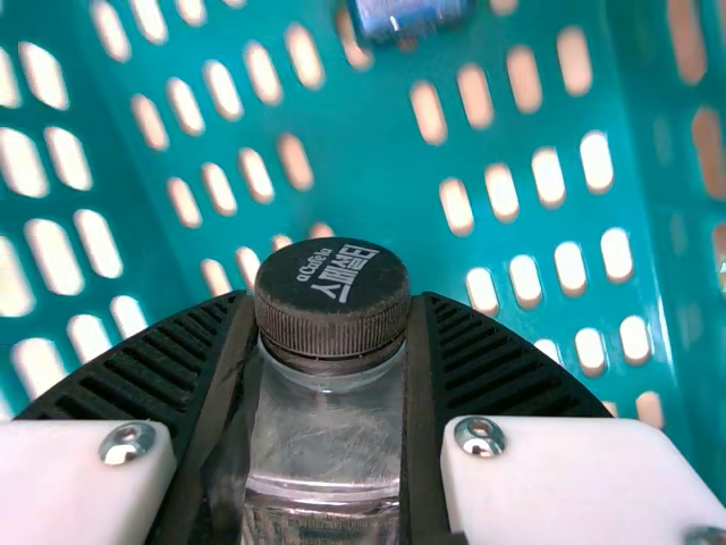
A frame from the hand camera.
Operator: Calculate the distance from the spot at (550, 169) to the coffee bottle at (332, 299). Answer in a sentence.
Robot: A straight line from the spot at (550, 169) to the coffee bottle at (332, 299) would be 11.0 centimetres long.
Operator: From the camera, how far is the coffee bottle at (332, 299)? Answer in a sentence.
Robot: The distance between the lens and the coffee bottle at (332, 299) is 10.4 centimetres.
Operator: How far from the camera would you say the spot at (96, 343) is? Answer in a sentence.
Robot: Looking through the camera, the spot at (96, 343) is about 15.3 centimetres away.
